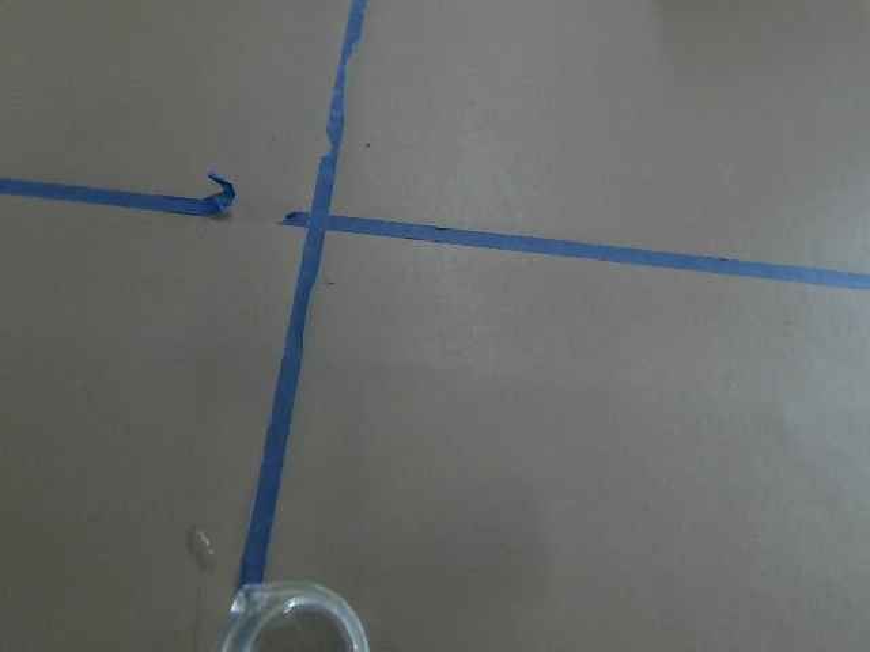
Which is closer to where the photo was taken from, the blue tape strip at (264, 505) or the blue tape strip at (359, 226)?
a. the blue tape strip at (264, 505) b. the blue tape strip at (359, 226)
a.
